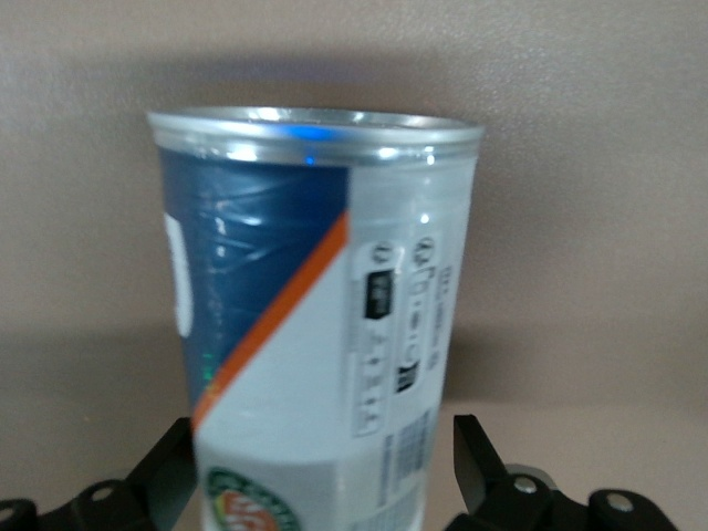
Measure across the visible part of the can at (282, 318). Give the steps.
True size: about 7.8 cm
Endpoints: (177, 318), (453, 318)
Size in pixels = 453 - 177 = 276 px
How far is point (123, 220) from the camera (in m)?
0.15
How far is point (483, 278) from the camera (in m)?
0.15
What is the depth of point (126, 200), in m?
0.15
